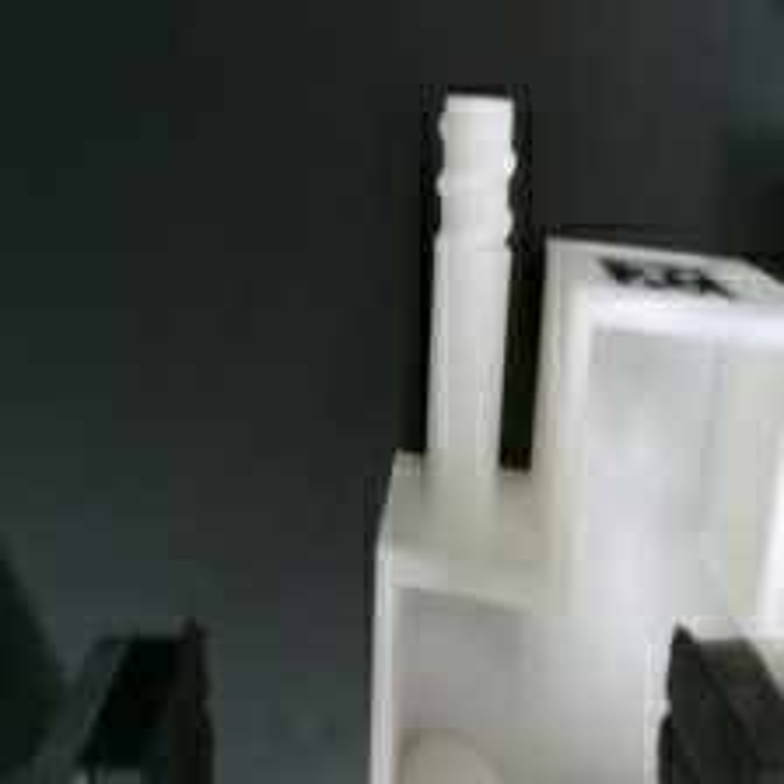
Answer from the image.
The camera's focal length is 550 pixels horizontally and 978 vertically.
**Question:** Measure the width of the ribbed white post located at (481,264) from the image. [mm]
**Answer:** Around 13 millimeters across.

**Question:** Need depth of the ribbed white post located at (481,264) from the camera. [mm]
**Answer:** The ribbed white post located at (481,264) sits about 102 millimeters away.

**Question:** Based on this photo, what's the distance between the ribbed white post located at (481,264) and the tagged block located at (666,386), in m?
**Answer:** About 0.048 meters apart.

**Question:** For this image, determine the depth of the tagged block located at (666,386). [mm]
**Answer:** That's 120 millimeters.

